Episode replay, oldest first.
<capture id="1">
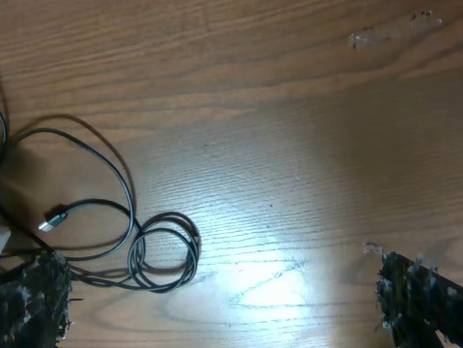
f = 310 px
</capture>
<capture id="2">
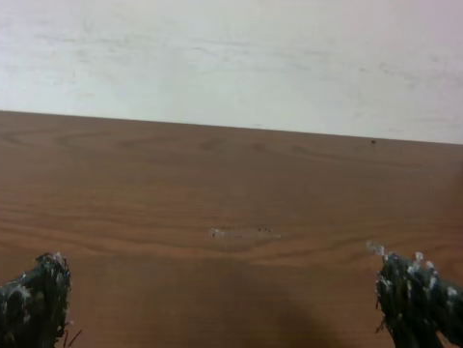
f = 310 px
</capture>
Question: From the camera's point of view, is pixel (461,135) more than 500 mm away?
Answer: yes

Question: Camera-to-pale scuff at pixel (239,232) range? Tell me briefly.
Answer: Approximately 363 mm.

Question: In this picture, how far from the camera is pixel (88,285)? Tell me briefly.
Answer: Looks like 278 mm.

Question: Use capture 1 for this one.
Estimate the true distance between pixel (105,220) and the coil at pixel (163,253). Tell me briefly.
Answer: Looks like 79 mm.

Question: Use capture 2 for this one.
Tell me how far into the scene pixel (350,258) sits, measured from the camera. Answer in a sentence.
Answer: Pixel (350,258) sits about 348 mm away.

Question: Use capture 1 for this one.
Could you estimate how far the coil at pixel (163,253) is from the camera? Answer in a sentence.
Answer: It's about 372 mm away.

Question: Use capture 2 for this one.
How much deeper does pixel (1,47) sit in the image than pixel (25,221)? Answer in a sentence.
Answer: Pixel (1,47) is 183 mm farther back.

